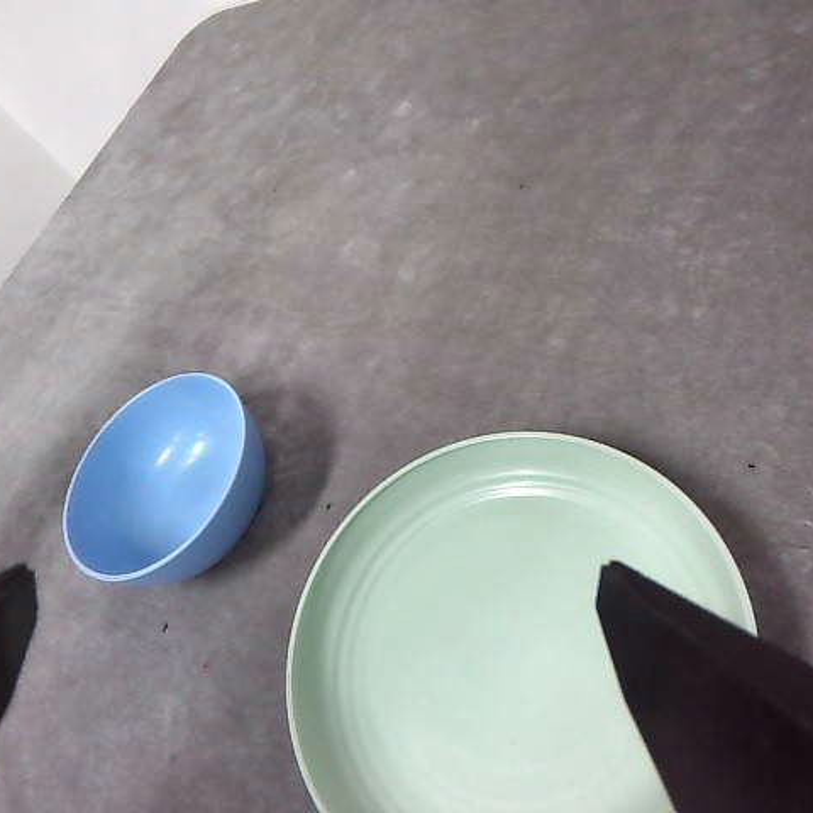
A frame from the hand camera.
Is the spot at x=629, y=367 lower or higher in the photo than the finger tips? higher
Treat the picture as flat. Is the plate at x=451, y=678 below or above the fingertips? below
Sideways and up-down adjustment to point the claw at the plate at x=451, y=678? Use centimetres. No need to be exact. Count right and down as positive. [+6, +17]
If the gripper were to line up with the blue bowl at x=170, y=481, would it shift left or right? left
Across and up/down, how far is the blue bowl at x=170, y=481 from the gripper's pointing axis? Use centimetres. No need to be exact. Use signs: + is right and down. [-10, +16]
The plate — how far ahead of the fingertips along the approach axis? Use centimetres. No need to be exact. 17
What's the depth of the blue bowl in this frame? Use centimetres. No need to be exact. 50
